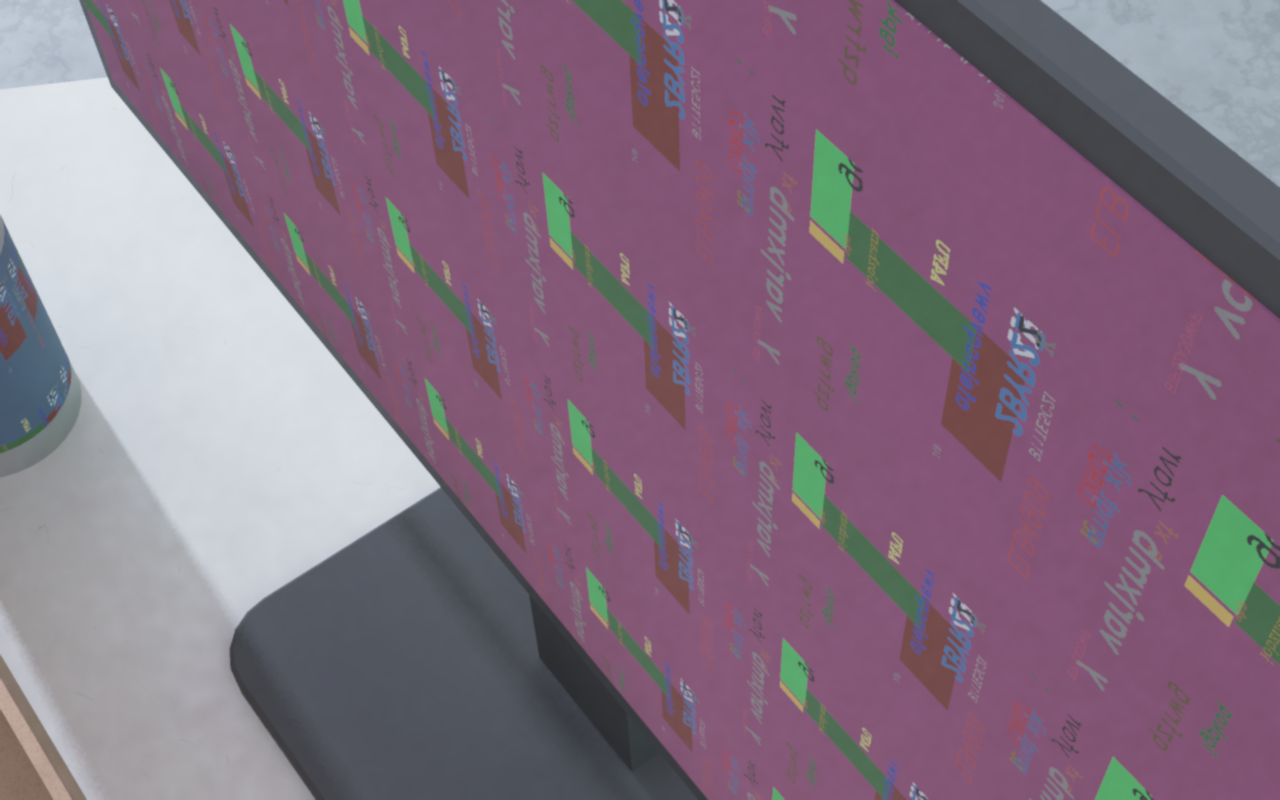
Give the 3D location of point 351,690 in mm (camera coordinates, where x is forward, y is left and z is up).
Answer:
(666, 101, -102)

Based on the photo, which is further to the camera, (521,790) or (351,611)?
(351,611)

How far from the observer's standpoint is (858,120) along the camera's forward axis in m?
0.268

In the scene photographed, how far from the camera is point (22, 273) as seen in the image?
0.690m

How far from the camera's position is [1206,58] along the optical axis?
5.521ft

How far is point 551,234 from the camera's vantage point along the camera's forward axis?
15.69 inches

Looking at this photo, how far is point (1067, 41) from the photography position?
0.747ft

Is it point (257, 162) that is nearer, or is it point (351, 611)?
point (257, 162)

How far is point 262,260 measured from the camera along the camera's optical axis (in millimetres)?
656

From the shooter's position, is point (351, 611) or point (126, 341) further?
point (126, 341)

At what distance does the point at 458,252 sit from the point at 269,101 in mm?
107

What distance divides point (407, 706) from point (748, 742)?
217 mm

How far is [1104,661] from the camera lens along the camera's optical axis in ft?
0.960

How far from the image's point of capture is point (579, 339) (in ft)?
1.376

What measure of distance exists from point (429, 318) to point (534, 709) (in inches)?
7.72

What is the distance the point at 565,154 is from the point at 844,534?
0.298 ft

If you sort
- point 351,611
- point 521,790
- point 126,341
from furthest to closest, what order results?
point 126,341 > point 351,611 > point 521,790

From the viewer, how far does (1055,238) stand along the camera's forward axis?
24.2cm

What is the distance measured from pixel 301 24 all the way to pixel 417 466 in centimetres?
28.8

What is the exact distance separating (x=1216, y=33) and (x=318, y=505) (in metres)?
1.225

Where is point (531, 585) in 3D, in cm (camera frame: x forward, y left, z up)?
(57.9, 3.3, -5.7)

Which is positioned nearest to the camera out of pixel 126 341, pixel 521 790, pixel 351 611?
pixel 521 790

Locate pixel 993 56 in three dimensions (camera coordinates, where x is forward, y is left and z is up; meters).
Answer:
(0.233, -0.044, 0.042)
